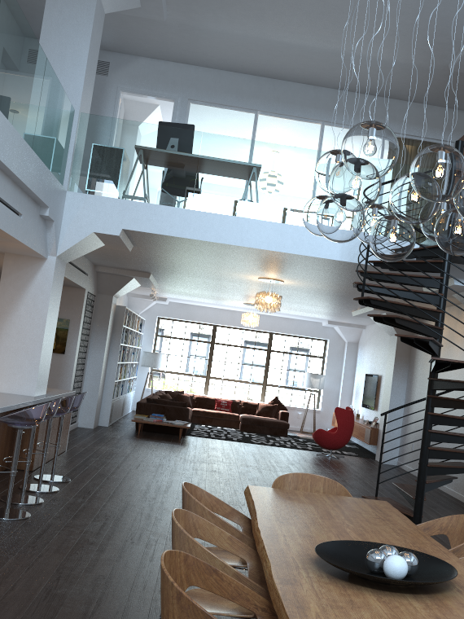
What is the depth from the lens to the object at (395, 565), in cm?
292.0
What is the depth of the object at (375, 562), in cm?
300.0
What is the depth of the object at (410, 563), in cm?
300.1
